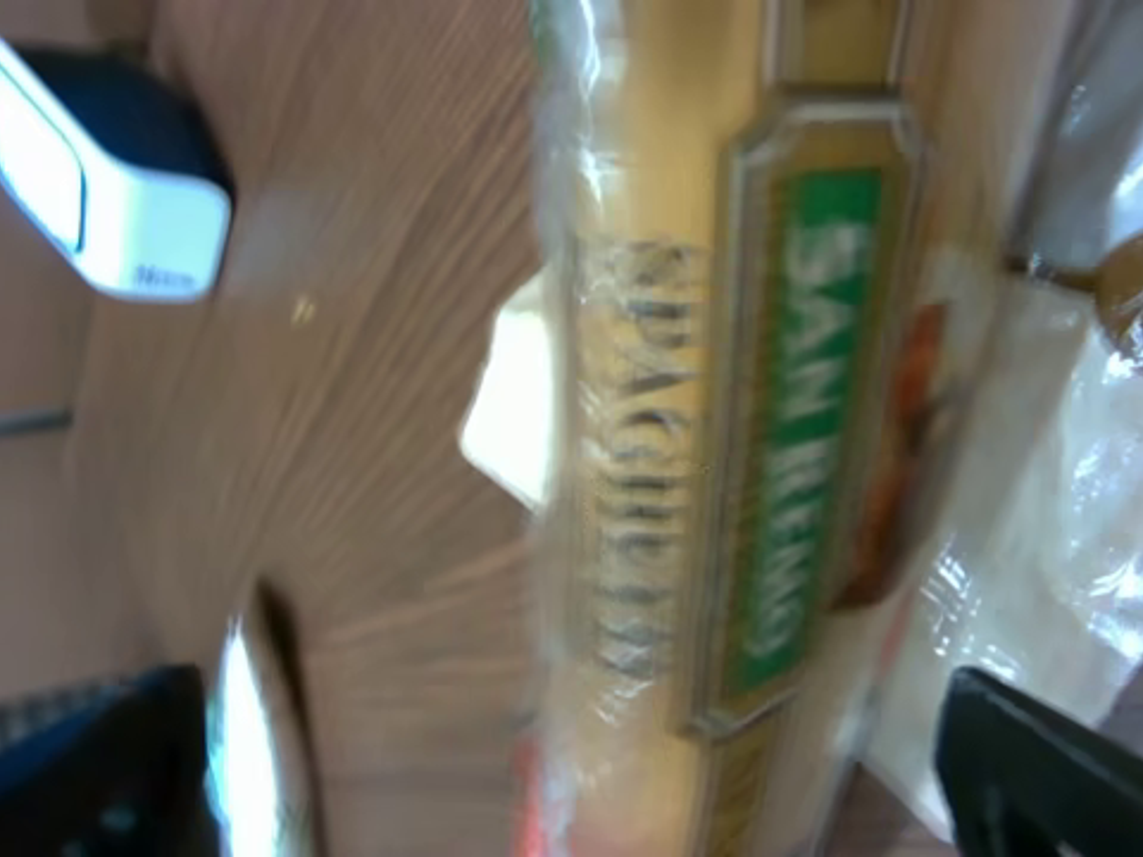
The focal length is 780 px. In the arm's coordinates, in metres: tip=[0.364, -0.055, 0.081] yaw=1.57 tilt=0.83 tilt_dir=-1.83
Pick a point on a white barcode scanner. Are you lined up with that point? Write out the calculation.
White barcode scanner: at (108, 165)
Where the gripper would land if lowered vertically: (910, 522)
Offset right in the image: about -0.376 m
Offset up in the image: about 0.088 m
Image right, in the arm's axes = (cos(yaw), sin(yaw)) = (cos(1.57), sin(1.57)) = (0.001, 1.000)
Image up, in the arm's axes = (-sin(yaw), cos(yaw)) = (-1.000, 0.001)
Move = offset right * image right + offset up * image up = -0.376 * (0.001, 1.000) + 0.088 * (-1.000, 0.001) = (-0.088, -0.376) m
Goal = tip + move = (0.364, -0.055) + (-0.088, -0.376) = (0.276, -0.431) m
Length of the move = sqrt((-0.088)^2 + (-0.376)^2) = 0.386 m
Lined up (within 0.02 m)? 0.386 >= 0.02, so no
